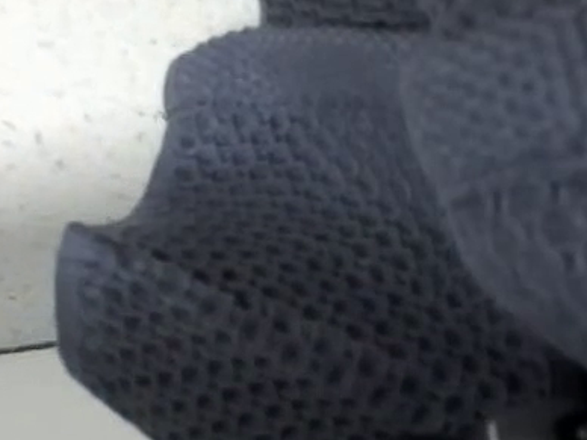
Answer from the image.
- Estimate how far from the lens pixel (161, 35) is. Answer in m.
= 0.288
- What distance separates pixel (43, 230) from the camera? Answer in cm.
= 33.6
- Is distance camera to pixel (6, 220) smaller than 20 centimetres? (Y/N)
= N
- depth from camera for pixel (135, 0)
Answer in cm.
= 28.1
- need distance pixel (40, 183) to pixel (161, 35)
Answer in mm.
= 63
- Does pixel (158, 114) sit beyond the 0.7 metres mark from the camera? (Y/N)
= N
